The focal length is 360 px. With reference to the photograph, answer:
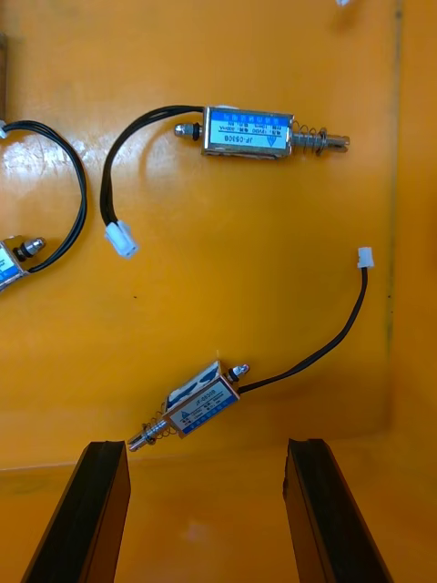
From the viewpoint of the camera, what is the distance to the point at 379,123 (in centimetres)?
13.6

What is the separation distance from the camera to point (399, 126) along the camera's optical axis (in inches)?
5.36

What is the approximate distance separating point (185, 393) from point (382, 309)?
0.091 meters

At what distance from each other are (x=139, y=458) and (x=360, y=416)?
0.102m

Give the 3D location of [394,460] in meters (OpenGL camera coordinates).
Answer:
(0.079, -0.076, -0.151)

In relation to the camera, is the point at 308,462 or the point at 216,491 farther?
the point at 216,491

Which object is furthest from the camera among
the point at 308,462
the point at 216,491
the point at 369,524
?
the point at 216,491

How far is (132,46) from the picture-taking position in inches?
4.99

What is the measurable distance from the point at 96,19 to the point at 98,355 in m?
0.127

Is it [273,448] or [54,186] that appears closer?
[54,186]

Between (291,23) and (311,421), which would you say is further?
(311,421)

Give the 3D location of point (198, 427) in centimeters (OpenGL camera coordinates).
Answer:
(-0.4, -5.8, -14.4)

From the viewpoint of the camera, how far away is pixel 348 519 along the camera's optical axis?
76 mm

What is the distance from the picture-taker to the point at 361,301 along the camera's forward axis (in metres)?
0.149

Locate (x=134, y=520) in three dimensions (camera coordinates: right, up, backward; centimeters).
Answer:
(-2.9, -9.1, -13.5)

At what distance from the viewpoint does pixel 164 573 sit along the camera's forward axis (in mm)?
115

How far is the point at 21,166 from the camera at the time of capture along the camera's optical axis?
0.437 ft

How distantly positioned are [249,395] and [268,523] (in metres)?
0.048

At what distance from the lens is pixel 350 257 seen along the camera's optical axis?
0.147 metres

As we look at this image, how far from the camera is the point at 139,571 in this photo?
0.116 m

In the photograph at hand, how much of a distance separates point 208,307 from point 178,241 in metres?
0.030

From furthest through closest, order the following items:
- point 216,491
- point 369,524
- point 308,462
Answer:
point 216,491
point 369,524
point 308,462

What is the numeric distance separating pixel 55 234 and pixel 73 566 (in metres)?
0.108
